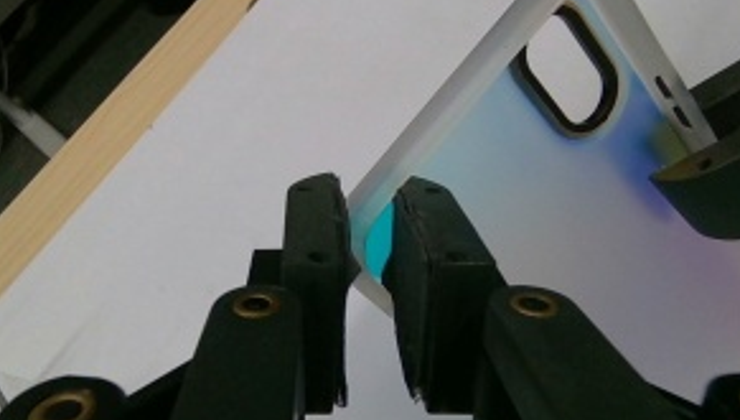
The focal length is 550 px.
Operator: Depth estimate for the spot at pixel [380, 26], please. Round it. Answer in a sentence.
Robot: The z-distance from the camera to the spot at pixel [380, 26] is 37 centimeters.
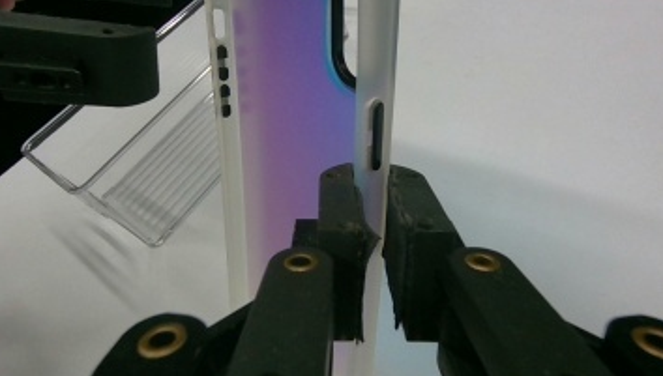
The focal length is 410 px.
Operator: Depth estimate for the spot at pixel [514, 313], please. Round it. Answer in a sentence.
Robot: The z-distance from the camera to the spot at pixel [514, 313] is 6 centimeters.
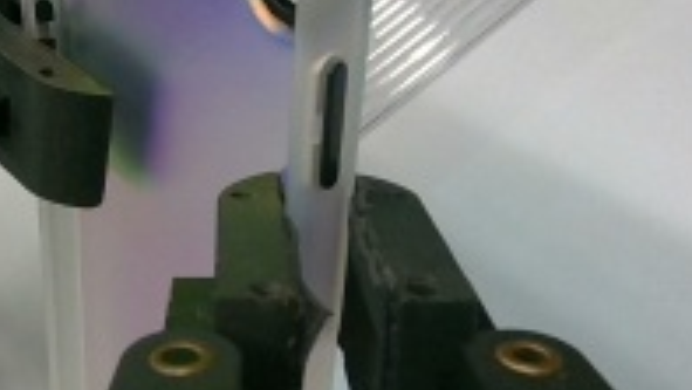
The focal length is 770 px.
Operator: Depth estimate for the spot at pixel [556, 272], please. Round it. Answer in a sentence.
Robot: The z-distance from the camera to the spot at pixel [556, 272] is 26 centimeters.
